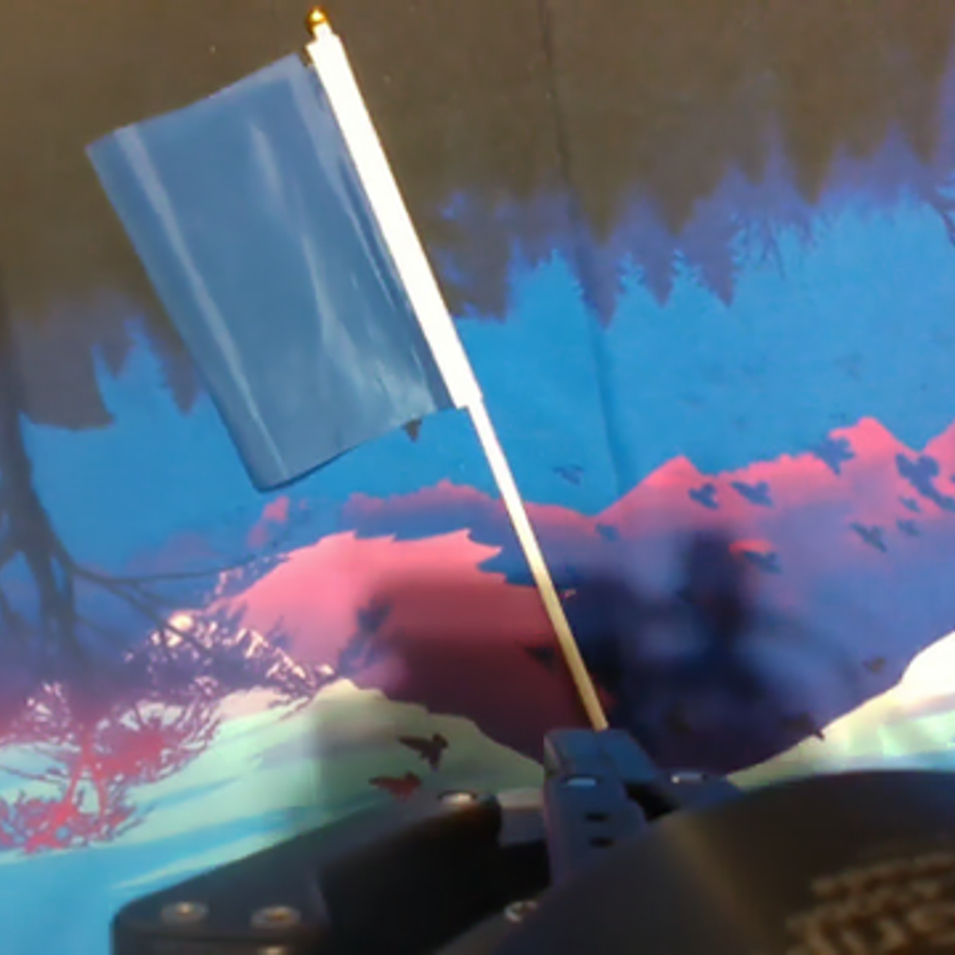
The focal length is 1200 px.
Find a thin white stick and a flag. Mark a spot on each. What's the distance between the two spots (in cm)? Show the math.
Thin white stick: at (330, 57), depth: about 45.7 cm
Flag: at (229, 176), depth: about 46.0 cm
Offset in the image plane: about 5.9 cm
Depth offset = 46.0 - 45.7 = 0.3 cm
Total distance = sqrt(offset in the image plane^2 + depth offset^2) = sqrt(5.9^2 + 0.3^2) = 5.9 cm
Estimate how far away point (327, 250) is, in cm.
46.4
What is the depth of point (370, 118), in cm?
46.0
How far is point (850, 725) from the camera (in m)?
0.490
